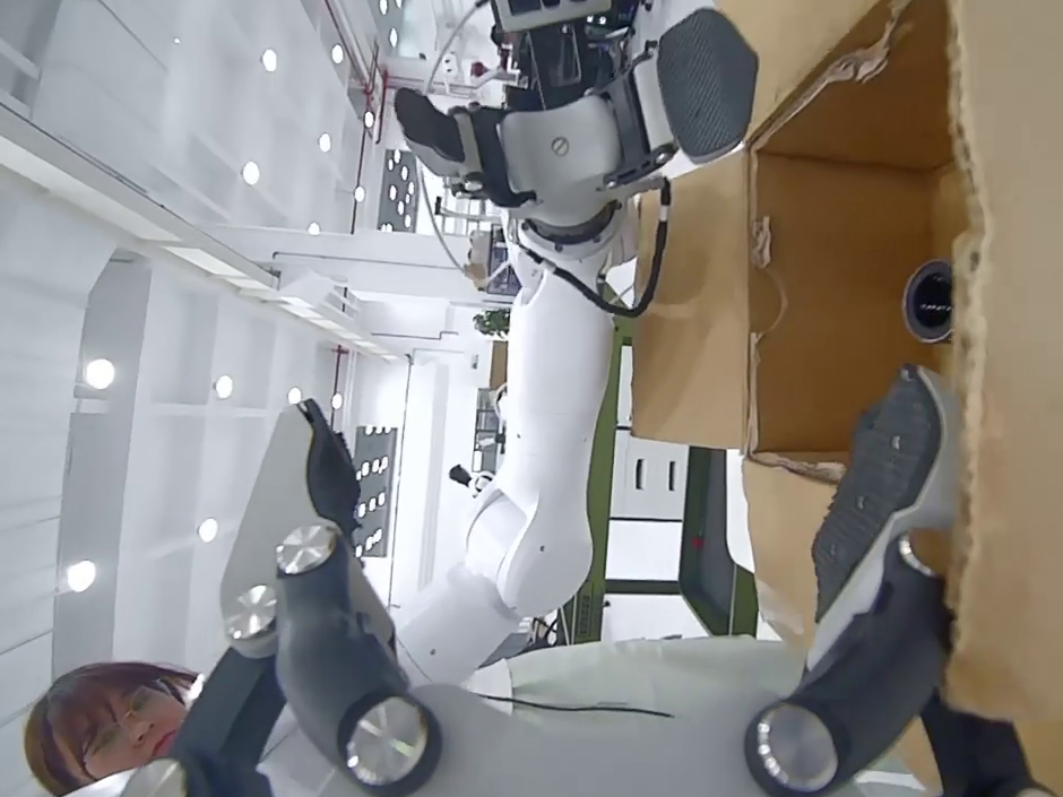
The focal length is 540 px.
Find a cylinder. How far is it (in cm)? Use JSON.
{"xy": [927, 302], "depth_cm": 33.5}
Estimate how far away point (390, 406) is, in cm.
746.7
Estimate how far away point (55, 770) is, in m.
0.60
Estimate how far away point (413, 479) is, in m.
7.08
